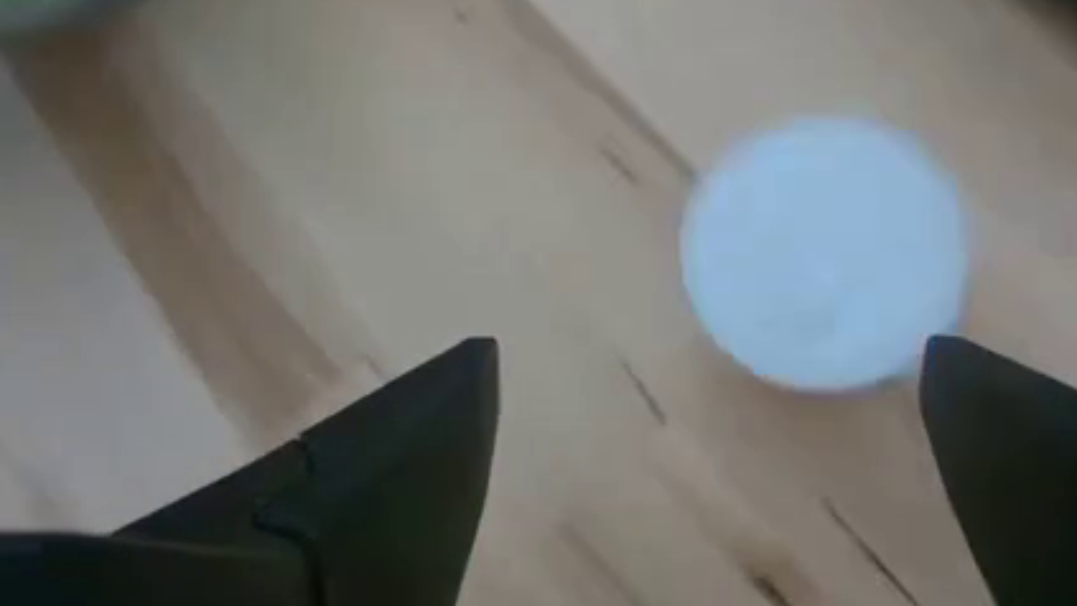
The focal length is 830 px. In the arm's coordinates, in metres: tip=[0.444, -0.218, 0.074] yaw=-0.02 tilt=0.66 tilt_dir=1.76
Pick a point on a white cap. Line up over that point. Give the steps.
White cap: at (826, 260)
Going straight down, the gripper lands at: (740, 411)
Gap right in the image ≈ 0.017 m
Gap up in the image ≈ 0.019 m
Image right, in the arm's axes = (cos(yaw), sin(yaw)) = (cos(-0.02), sin(-0.02)) = (1.000, -0.020)
Image up, in the arm's axes = (-sin(yaw), cos(yaw)) = (0.020, 1.000)
Move = gap right × image right + gap up × image up = 0.017 × (1.000, -0.020) + 0.019 × (0.020, 1.000) = (0.017, 0.019) m
Goal = tip + move = (0.444, -0.218) + (0.017, 0.019) = (0.461, -0.199) m
Distance to move = √(0.017² + 0.019²) = 0.025 m
Lined up before the move (within 0.02 m)? 0.025 ≥ 0.02, so no
